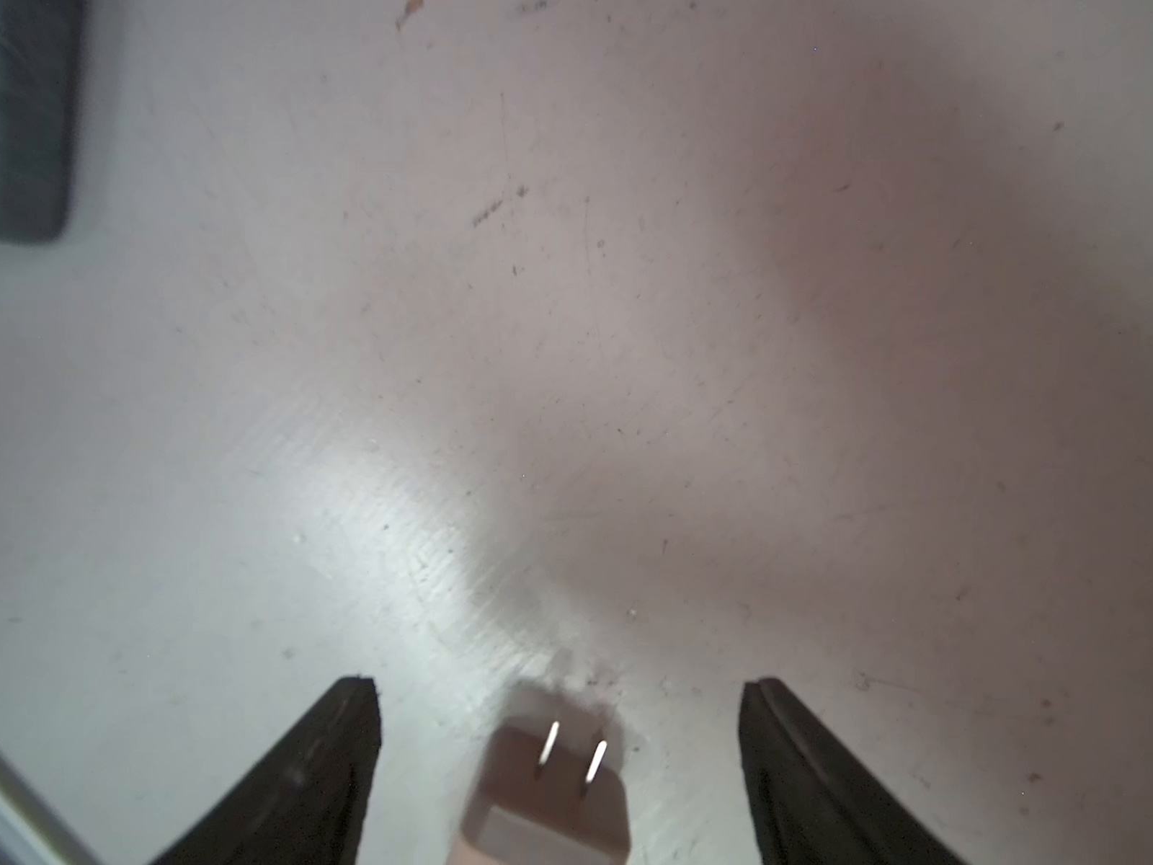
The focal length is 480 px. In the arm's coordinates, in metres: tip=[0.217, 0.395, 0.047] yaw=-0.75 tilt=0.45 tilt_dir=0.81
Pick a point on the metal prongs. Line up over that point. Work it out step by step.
Metal prongs: at (592, 771)
Spot straight below the gripper: (575, 621)
Gap right in the picture ≈ 0.005 m
Gap up in the picture ≈ -0.038 m
Picture right, in the arm's axes = (cos(yaw), sin(yaw)) = (cos(-0.75), sin(-0.75)) = (0.732, -0.682)
Picture up, in the arm's axes = (-sin(yaw), cos(yaw)) = (0.682, 0.732)
Move = gap right · picture right + gap up · picture up = 0.005 · (0.732, -0.682) + (-0.038) · (0.682, 0.732) = (-0.022, -0.031) m
Goal = tip + move = (0.217, 0.395) + (-0.022, -0.031) = (0.195, 0.364) m
Distance to move = √((-0.022)² + (-0.031)²) = 0.038 m
Already lined up (within 0.02 m)? 0.038 ≥ 0.02, so no
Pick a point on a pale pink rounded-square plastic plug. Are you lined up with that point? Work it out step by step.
Pale pink rounded-square plastic plug: at (546, 806)
Spot straight below the gripper: (575, 621)
Gap right in the picture ≈ -0.007 m
Gap up in the picture ≈ -0.035 m
Picture right, in the arm's axes = (cos(yaw), sin(yaw)) = (cos(-0.75), sin(-0.75)) = (0.732, -0.682)
Picture up, in the arm's axes = (-sin(yaw), cos(yaw)) = (0.682, 0.732)
Move = gap right · picture right + gap up · picture up = -0.007 · (0.732, -0.682) + (-0.035) · (0.682, 0.732) = (-0.029, -0.021) m
Goal = tip + move = (0.217, 0.395) + (-0.029, -0.021) = (0.188, 0.374) m
Distance to move = √((-0.029)² + (-0.021)²) = 0.036 m
Lined up (within 0.02 m)? 0.036 ≥ 0.02, so no
